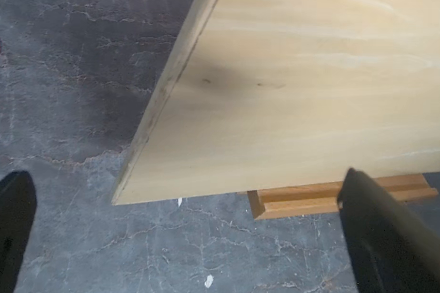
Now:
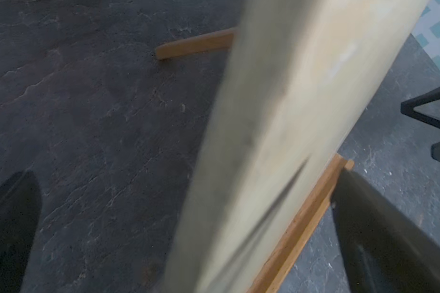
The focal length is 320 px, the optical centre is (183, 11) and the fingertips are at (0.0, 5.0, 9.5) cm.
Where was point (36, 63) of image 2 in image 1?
out of view
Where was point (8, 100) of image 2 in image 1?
out of view
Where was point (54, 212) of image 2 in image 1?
[148, 38]
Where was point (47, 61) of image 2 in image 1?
out of view
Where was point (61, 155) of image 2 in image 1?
[170, 6]
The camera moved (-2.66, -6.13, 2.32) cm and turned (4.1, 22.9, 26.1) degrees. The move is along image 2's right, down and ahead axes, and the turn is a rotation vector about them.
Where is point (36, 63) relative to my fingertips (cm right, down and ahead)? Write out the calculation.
Match in image 1: out of view, so can't triangulate
Estimated depth ≈ 30.2 cm
Right of the camera ≈ -14.0 cm
Down from the camera ≈ 4.6 cm
From the fingertips = (right, down, depth) - fingertips = (-14.0, 4.6, 30.2) - (0.0, 5.0, 9.5) = (-14.0, -0.4, 20.7) cm
Would the fingertips close on that exact spot? no
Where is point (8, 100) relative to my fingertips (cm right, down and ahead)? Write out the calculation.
Match in image 1: out of view, so can't triangulate
Estimated depth ≈ 27.2 cm
Right of the camera ≈ -15.0 cm
Down from the camera ≈ 7.1 cm
From the fingertips = (right, down, depth) - fingertips = (-15.0, 7.1, 27.2) - (0.0, 5.0, 9.5) = (-15.0, 2.1, 17.7) cm
Would the fingertips close on that exact spot? no
